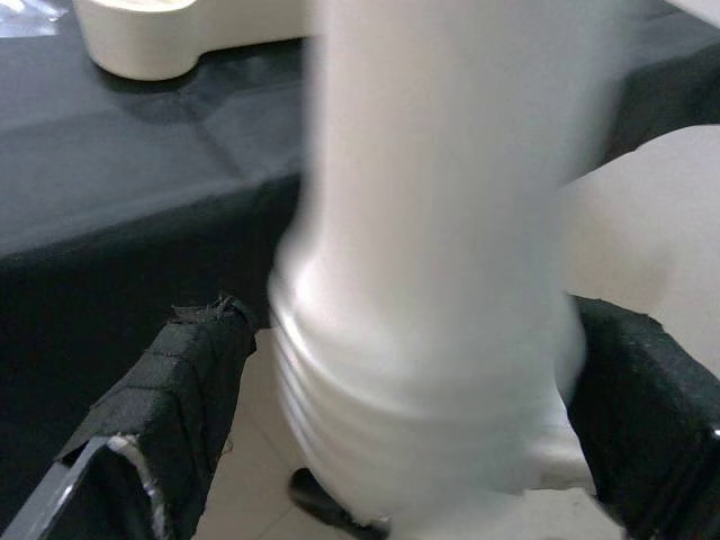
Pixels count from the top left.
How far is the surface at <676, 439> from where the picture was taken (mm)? Around 63 mm.
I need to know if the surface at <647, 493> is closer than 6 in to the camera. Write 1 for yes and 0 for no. 1
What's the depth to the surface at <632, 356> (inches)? Roughly 2.8 in.
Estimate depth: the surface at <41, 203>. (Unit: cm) 18.0 cm.
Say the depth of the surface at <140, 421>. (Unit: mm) Estimated at 60 mm.
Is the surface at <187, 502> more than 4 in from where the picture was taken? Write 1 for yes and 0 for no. 0
